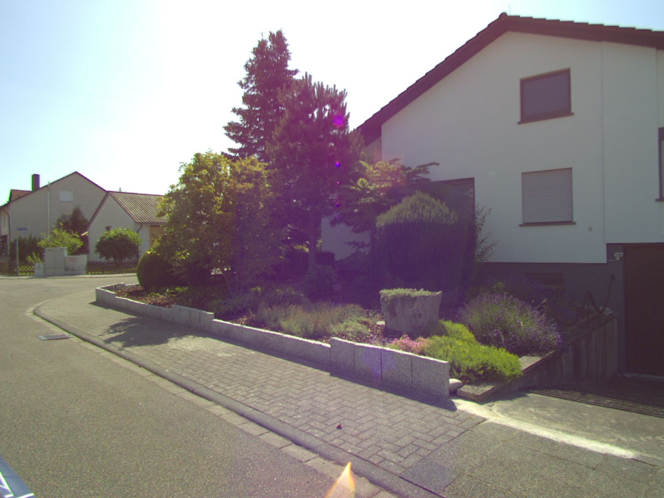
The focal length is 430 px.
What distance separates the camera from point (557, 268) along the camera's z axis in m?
11.3

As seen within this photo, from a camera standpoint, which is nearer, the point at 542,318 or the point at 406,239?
the point at 542,318

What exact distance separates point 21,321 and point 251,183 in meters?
5.89

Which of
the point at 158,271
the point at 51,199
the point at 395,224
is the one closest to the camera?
the point at 395,224

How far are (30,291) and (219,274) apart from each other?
9499 millimetres

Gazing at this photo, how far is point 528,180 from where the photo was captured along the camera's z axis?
11747 millimetres

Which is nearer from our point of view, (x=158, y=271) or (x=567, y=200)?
(x=567, y=200)

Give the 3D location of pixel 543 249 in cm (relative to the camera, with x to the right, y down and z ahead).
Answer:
(563, 0, 1148)

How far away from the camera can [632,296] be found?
10679 mm

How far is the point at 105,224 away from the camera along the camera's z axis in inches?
1414

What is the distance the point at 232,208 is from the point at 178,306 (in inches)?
111

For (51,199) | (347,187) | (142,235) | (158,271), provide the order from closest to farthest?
(347,187) → (158,271) → (142,235) → (51,199)

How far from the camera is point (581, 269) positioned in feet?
36.1

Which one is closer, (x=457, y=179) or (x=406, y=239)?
(x=406, y=239)

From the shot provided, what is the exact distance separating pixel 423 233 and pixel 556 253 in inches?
194

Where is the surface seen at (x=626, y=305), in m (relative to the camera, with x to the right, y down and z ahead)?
(7.16, 1.34, 10.52)

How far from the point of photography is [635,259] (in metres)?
10.6

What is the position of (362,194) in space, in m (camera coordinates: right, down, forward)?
(0.80, -1.37, 11.15)

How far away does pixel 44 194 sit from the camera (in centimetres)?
4711

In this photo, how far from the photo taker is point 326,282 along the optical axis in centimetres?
1023

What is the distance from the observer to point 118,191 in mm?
38122

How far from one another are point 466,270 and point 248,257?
490 centimetres

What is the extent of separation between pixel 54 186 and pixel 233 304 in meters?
49.5
